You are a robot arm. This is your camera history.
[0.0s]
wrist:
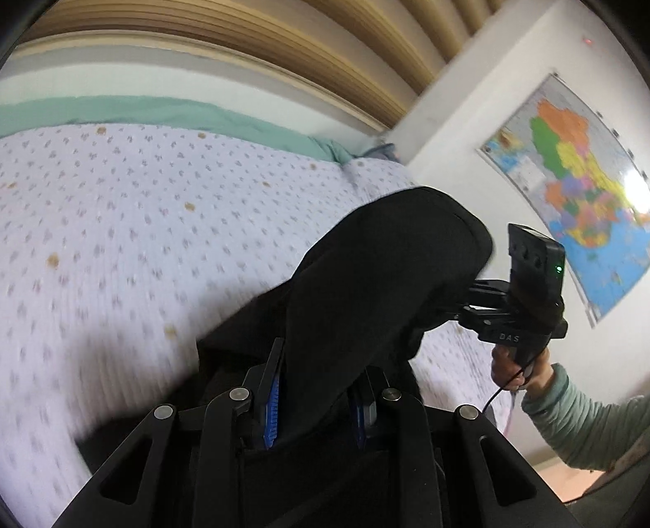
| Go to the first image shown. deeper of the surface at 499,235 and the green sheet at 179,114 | The surface at 499,235 |
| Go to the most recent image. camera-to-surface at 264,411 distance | 7.4 cm |
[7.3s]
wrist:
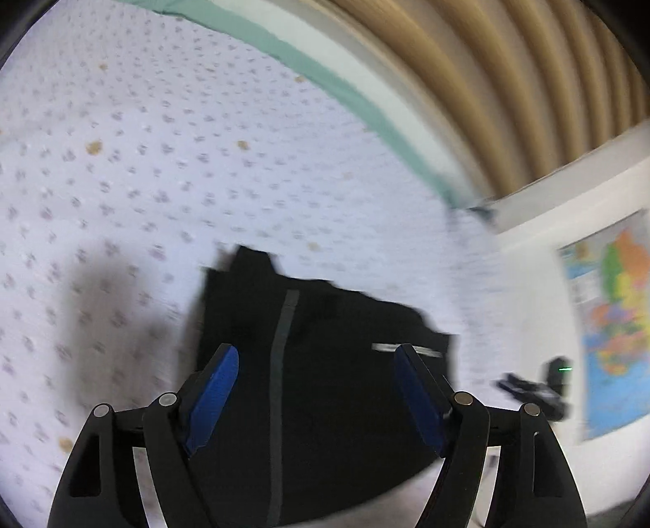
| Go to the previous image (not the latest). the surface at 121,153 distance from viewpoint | 31.9 cm |
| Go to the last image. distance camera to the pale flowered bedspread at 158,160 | 24.3 cm |
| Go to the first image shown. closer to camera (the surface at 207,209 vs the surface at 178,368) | The surface at 178,368 |
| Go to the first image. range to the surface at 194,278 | 32.2 cm |
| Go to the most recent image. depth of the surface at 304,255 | 36.6 cm |
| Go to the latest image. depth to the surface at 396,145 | 71.9 cm |
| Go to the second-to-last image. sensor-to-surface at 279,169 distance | 61.0 cm |
